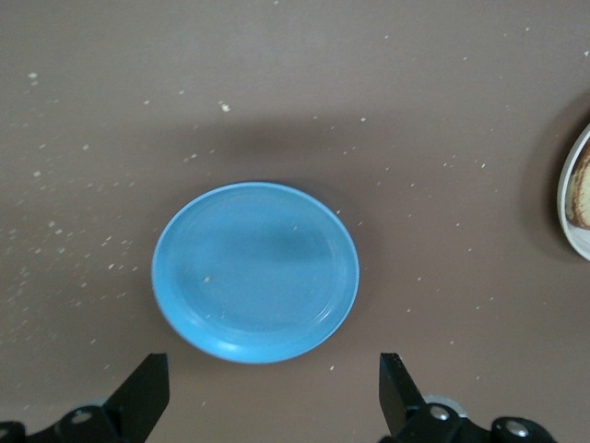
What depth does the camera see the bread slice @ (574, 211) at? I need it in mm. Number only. 355
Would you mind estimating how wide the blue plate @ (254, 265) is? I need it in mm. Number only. 198
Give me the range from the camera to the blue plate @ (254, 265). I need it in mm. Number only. 358
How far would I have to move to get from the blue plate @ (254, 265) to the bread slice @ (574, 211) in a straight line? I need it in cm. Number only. 32.5
